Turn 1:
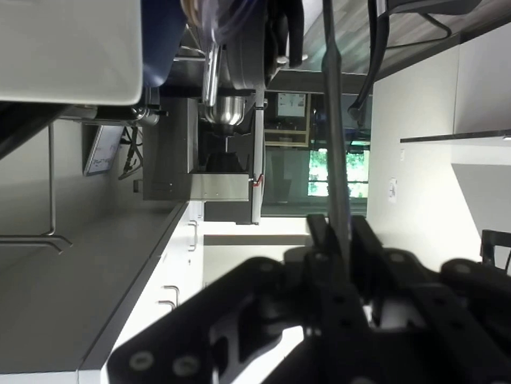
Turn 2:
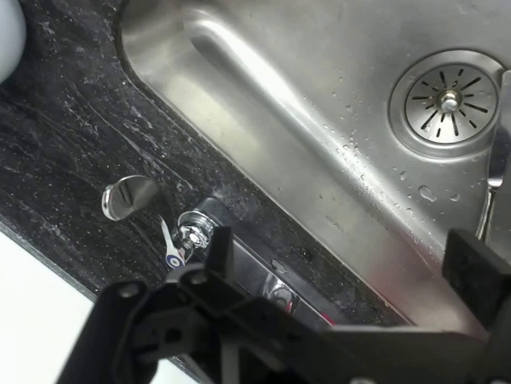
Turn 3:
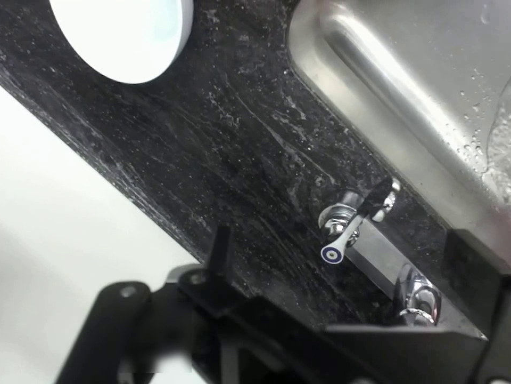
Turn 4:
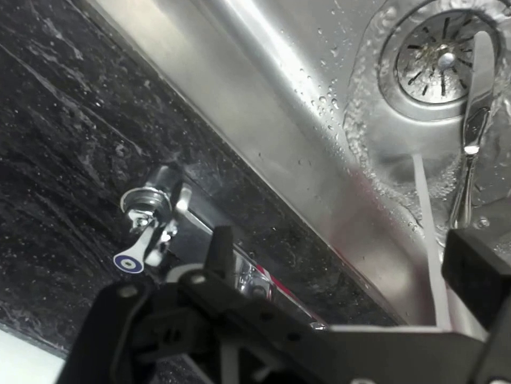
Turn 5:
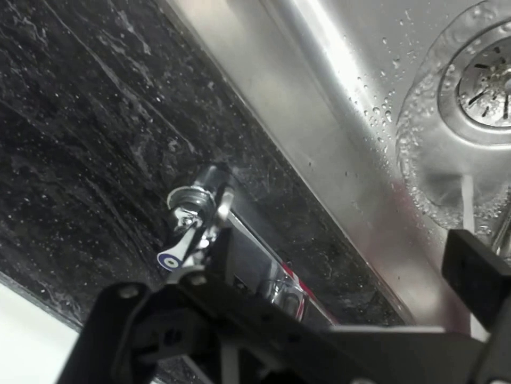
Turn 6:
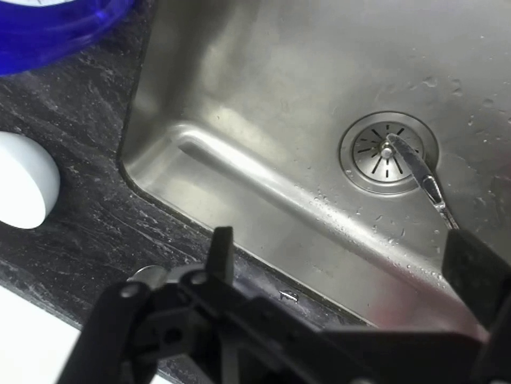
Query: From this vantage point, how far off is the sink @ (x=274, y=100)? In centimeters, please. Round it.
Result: 48cm
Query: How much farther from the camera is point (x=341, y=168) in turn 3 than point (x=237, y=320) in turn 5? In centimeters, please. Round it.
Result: 26cm
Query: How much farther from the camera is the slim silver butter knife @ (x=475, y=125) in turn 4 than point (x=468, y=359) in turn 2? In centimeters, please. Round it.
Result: 27cm
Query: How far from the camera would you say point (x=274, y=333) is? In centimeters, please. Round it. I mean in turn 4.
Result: 9cm
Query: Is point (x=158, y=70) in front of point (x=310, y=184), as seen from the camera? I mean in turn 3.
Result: yes
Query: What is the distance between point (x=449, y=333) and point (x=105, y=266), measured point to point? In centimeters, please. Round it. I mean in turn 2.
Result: 33cm
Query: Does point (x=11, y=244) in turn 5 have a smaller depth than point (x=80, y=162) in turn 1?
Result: yes
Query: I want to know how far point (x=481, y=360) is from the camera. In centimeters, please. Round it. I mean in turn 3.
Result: 7cm
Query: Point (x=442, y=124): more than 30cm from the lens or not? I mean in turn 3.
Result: yes
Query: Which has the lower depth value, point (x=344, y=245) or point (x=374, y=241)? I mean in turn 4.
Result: point (x=344, y=245)
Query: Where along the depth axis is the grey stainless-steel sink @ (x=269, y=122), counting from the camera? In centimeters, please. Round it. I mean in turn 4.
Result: 31cm
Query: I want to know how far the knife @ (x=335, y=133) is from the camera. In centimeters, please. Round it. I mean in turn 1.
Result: 17cm
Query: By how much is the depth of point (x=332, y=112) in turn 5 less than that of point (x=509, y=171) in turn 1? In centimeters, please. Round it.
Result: 354cm
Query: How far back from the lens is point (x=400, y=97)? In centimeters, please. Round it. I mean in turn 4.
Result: 35cm
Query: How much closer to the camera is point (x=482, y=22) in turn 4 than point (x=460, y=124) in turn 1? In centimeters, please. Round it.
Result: 342cm
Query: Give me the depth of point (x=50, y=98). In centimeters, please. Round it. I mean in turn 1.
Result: 14cm
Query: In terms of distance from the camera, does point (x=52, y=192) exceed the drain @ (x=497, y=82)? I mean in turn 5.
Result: no
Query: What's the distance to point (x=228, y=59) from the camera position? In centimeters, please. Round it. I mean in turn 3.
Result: 34cm
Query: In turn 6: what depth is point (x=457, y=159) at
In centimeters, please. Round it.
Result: 44cm
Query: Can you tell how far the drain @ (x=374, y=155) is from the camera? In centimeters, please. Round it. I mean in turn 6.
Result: 48cm
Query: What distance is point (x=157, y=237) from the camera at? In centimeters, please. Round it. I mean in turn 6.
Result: 48cm
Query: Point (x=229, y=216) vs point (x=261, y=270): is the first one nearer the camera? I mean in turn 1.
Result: no
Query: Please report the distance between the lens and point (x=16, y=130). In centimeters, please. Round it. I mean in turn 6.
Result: 45cm
